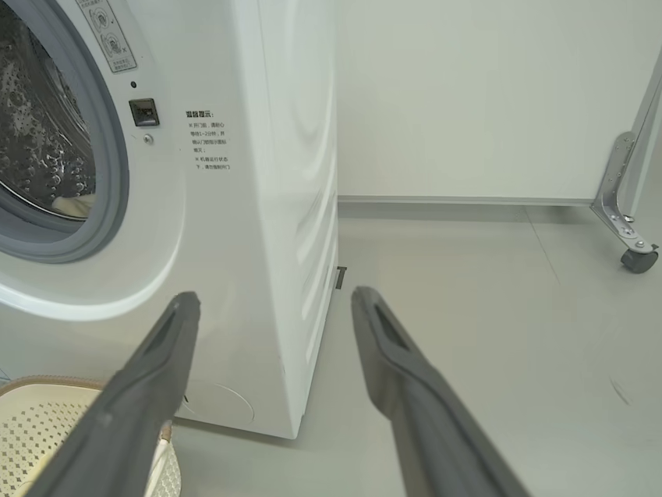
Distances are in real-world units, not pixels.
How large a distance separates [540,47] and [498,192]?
0.318m

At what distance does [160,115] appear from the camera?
302 mm

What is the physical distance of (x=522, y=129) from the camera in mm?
911

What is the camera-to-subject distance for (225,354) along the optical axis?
44.3 centimetres

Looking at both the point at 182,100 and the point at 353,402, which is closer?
the point at 182,100

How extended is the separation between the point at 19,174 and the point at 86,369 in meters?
0.300

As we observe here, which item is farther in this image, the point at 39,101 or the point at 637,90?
the point at 637,90

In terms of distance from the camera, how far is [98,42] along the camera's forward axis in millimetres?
273

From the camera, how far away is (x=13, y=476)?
0.478 m

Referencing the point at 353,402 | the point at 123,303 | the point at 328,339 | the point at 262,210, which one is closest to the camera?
the point at 262,210

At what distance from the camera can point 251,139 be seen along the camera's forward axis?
0.289 m

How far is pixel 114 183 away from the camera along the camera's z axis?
1.124 feet

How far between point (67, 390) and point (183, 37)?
1.592ft

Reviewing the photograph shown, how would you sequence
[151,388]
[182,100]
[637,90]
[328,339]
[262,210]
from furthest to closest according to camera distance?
[637,90], [328,339], [262,210], [182,100], [151,388]

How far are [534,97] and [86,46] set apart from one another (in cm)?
86.7

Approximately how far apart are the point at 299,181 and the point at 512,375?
485mm

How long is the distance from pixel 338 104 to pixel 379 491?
2.466 ft

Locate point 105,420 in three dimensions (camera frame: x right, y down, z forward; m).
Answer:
(-0.040, 0.031, 0.065)

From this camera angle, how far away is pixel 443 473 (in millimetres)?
68

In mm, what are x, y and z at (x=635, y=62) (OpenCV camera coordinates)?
(593, -366, 821)

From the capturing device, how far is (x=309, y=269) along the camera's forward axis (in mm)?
530

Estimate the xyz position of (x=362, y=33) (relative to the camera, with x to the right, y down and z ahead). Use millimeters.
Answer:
(66, -443, 814)
